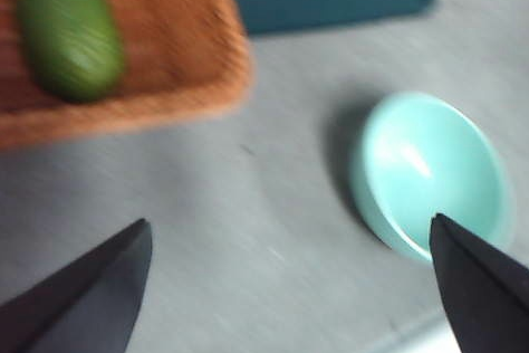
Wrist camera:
- three-part fingertip move to the avocado (centimetres; use signs: + is right and up and forward): [-11.8, 0.6, 15.8]
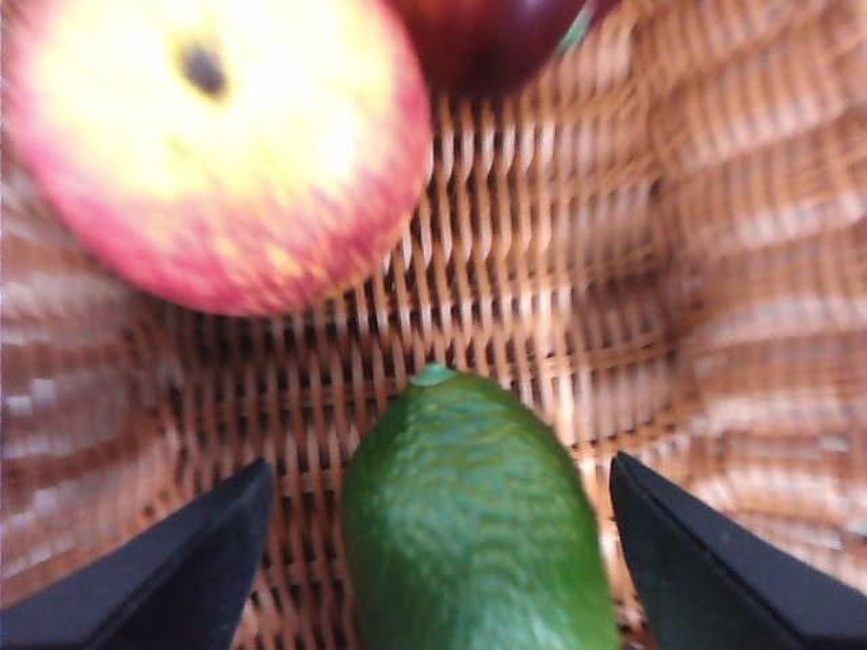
- three-part fingertip move to the avocado (centimetres; use signs: + is right and up and forward): [0.3, -0.1, -1.5]
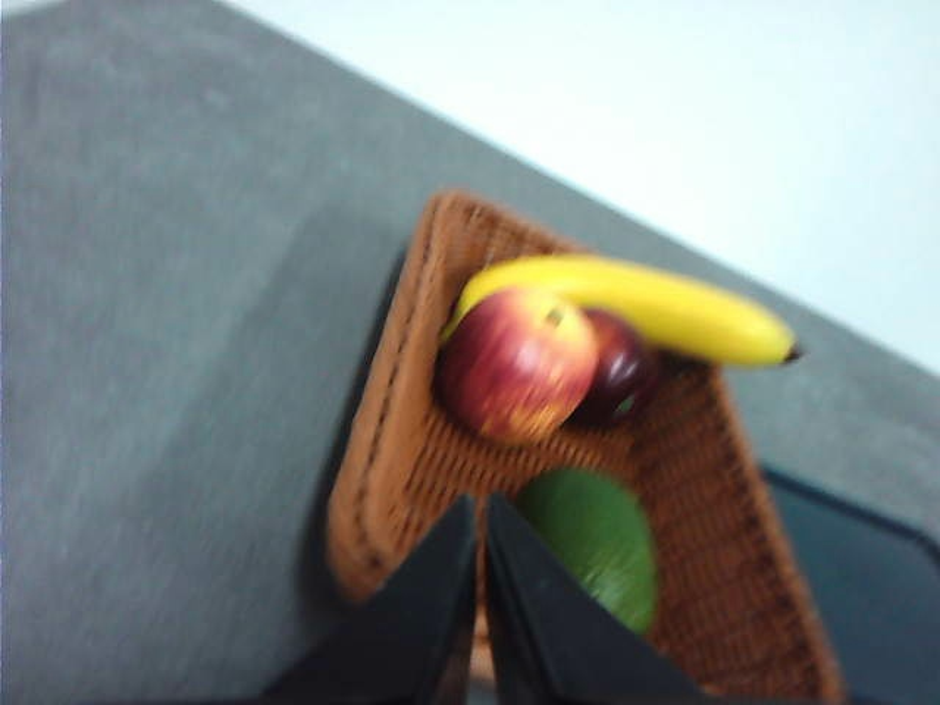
- three-part fingertip move to the avocado (centimetres; count right and up and forward as positive): [4.1, -7.6, 9.6]
